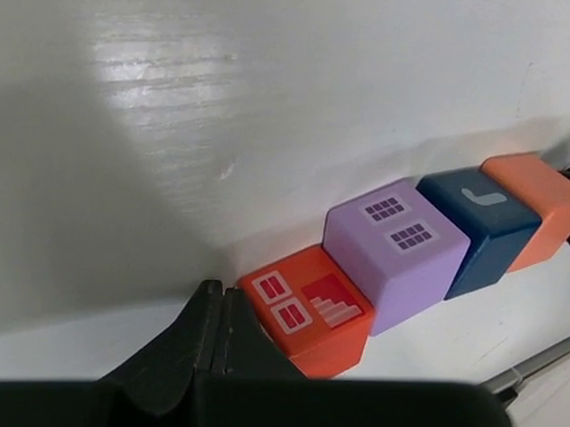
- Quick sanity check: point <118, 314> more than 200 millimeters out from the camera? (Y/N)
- N
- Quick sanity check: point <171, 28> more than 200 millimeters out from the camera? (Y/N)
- N
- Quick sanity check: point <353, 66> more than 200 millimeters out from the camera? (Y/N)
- N
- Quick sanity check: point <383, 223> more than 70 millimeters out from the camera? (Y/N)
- Y
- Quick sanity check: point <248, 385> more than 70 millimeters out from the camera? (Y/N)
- N
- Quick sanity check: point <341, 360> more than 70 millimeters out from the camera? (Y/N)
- Y
